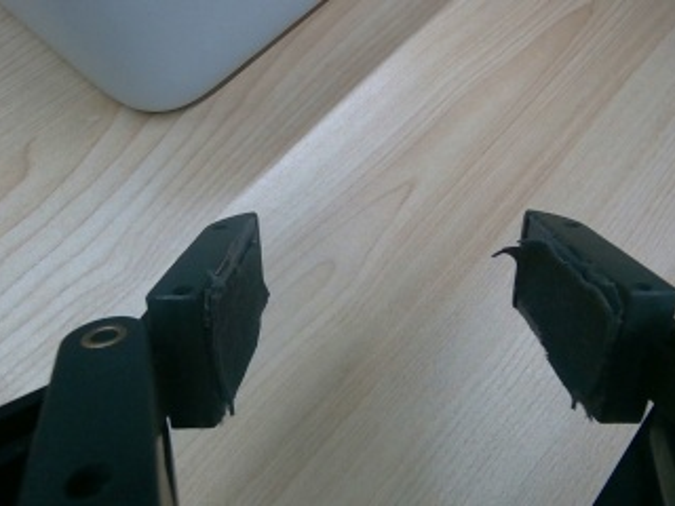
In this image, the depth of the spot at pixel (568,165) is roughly 20 centimetres.
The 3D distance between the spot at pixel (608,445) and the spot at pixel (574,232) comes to 11 centimetres.
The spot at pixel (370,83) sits 21 centimetres from the camera.
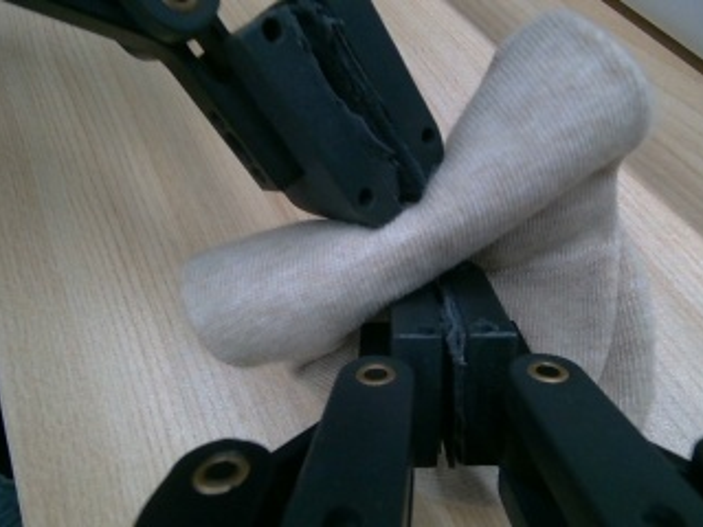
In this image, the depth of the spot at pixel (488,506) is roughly 10 centimetres.
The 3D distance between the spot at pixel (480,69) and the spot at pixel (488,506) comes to 13 centimetres.
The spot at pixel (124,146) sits 16 centimetres from the camera.
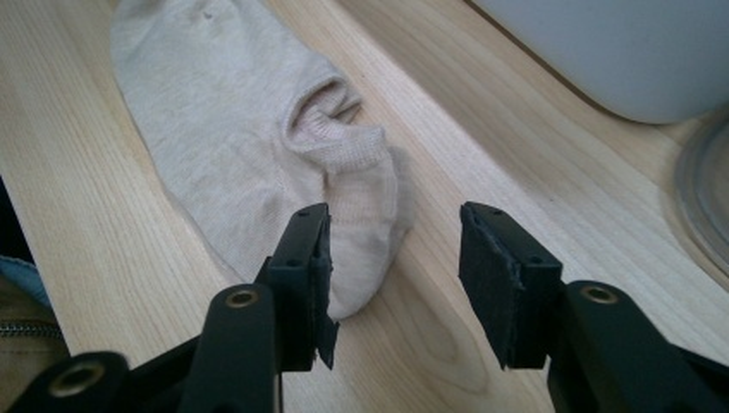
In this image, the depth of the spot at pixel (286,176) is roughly 15 centimetres.
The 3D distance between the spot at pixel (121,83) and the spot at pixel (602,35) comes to 21 centimetres.
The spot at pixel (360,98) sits 16 centimetres from the camera.
